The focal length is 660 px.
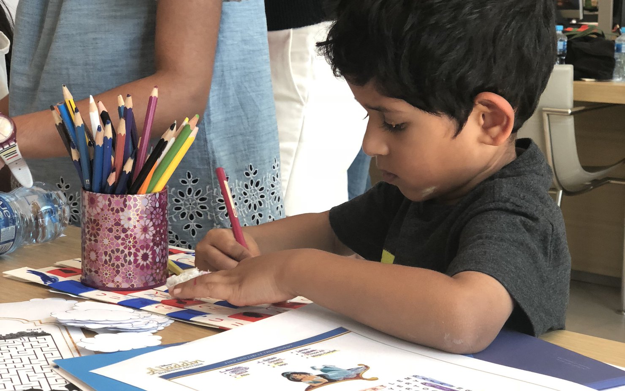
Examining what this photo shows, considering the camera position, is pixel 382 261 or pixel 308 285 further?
pixel 382 261

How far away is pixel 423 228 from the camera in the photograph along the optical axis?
79 centimetres

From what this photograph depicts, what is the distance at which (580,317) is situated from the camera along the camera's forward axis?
8.50 feet

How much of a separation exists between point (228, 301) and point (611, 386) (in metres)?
0.35

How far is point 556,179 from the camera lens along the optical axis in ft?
8.78

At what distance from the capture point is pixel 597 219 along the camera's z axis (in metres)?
3.08

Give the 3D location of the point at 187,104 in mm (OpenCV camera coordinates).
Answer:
(-175, -127, 922)

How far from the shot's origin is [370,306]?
58 cm

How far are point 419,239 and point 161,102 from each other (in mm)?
395

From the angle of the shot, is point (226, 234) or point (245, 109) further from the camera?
point (245, 109)

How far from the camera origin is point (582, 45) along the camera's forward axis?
2.88 meters

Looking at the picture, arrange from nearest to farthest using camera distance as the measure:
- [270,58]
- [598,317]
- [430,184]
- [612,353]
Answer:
1. [612,353]
2. [430,184]
3. [270,58]
4. [598,317]

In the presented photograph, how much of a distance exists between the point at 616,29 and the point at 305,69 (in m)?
2.44

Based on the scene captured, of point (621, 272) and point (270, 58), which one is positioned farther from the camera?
point (621, 272)

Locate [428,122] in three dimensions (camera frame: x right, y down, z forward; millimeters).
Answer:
(125, -78, 707)

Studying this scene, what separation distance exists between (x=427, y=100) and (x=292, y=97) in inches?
30.2

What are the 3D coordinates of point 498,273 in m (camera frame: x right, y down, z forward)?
(0.16, 0.07, 0.58)

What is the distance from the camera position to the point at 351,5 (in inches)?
28.9

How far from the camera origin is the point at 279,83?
1447mm

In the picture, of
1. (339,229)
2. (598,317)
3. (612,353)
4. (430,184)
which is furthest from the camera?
(598,317)

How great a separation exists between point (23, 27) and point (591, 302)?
252 cm

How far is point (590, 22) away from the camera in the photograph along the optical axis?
3.48 metres

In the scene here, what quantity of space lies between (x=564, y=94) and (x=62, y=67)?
1997 millimetres
